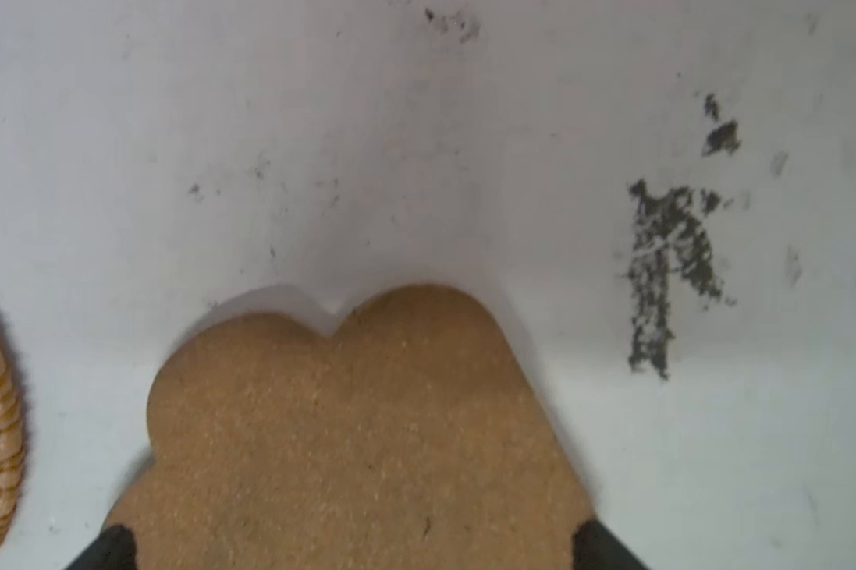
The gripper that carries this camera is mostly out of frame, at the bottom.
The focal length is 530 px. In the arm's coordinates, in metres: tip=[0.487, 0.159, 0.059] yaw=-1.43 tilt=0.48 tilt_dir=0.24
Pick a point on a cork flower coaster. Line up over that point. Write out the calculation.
Cork flower coaster: at (339, 453)
Spot straight below the gripper: (363, 466)
Gap right in the image ≈ -0.007 m
Gap up in the image ≈ 0.004 m
Image right, in the arm's axes = (cos(yaw), sin(yaw)) = (cos(-1.43), sin(-1.43)) = (0.140, -0.990)
Image up, in the arm's axes = (-sin(yaw), cos(yaw)) = (0.990, 0.140)
Move = gap right × image right + gap up × image up = -0.007 × (0.140, -0.990) + 0.004 × (0.990, 0.140) = (0.003, 0.007) m
Goal = tip + move = (0.487, 0.159) + (0.003, 0.007) = (0.490, 0.166) m
Length of the move = √(0.003² + 0.007²) = 0.008 m
Already lined up (within 0.02 m)? 0.008 < 0.02, so yes
